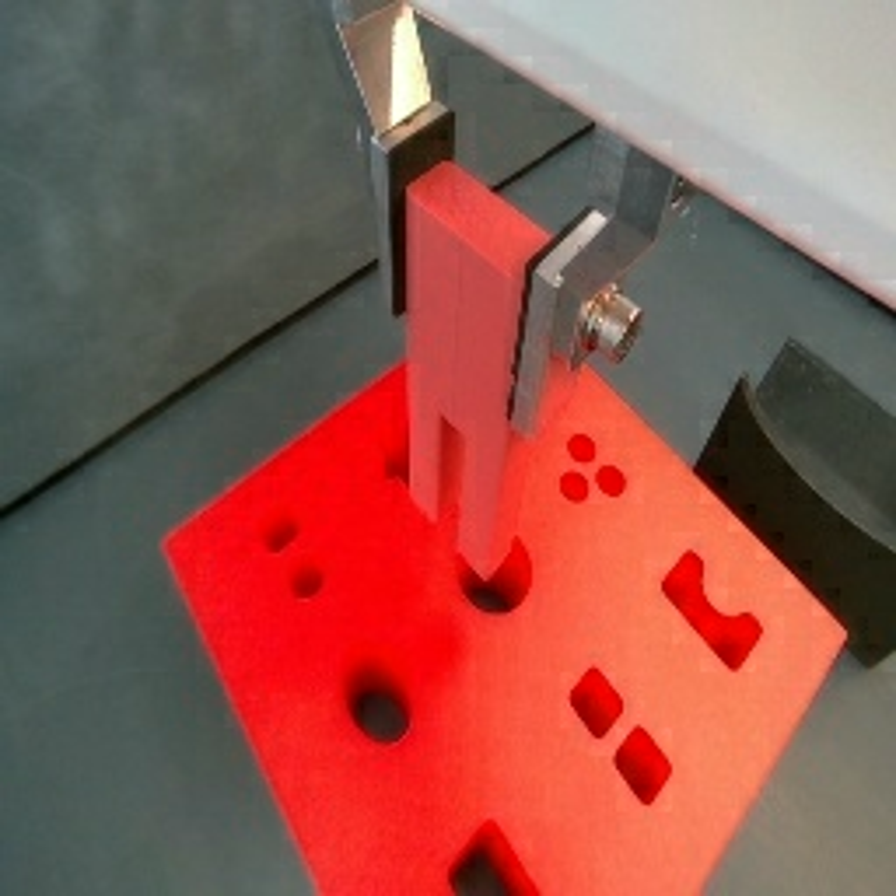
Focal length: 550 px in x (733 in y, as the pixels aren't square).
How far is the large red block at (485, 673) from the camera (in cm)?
23.4
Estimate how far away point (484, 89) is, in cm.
45.4
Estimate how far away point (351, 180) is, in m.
0.408
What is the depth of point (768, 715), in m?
0.230
